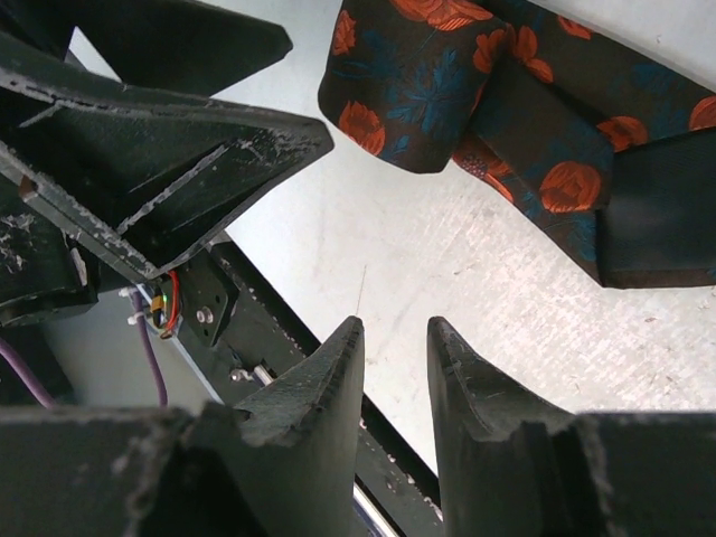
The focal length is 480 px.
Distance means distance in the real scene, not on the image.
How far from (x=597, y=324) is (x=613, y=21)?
122 mm

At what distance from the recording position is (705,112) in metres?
0.15

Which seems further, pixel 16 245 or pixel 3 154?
pixel 16 245

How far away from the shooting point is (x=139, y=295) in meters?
0.48

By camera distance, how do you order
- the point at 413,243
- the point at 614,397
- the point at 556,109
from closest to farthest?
the point at 556,109
the point at 614,397
the point at 413,243

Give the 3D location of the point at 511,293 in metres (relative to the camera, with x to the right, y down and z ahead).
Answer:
(0.074, 0.012, 0.227)

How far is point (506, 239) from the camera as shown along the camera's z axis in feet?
0.73

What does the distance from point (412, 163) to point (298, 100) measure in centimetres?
12.8

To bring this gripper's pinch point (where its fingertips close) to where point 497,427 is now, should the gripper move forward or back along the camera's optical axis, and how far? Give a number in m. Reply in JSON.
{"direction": "back", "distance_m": 0.085}

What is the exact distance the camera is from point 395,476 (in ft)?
1.01

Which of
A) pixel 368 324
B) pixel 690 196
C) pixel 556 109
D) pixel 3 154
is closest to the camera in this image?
pixel 3 154

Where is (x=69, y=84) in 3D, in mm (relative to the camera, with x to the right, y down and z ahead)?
(-77, -50, 135)

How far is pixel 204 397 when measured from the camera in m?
0.44

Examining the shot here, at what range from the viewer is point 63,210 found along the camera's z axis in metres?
0.15

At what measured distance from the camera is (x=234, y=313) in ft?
1.26

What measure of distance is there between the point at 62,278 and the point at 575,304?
0.31 meters

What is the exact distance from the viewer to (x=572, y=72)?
18.3cm

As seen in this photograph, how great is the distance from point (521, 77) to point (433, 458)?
0.705 ft

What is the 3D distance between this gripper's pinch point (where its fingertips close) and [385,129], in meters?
0.08

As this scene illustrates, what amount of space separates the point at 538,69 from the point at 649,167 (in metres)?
0.06

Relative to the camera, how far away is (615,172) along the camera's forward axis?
7.06 inches

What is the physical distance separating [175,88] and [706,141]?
0.23 metres

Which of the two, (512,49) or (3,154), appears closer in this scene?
(3,154)

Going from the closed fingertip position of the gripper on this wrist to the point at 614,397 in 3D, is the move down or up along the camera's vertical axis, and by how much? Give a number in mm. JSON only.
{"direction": "down", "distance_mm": 39}

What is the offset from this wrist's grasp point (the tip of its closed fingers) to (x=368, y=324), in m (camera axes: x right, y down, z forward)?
(-0.004, 0.016, 0.146)

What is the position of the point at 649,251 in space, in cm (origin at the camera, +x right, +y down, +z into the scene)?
(11.2, -0.7, 17.6)

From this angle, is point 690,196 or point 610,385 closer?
point 690,196
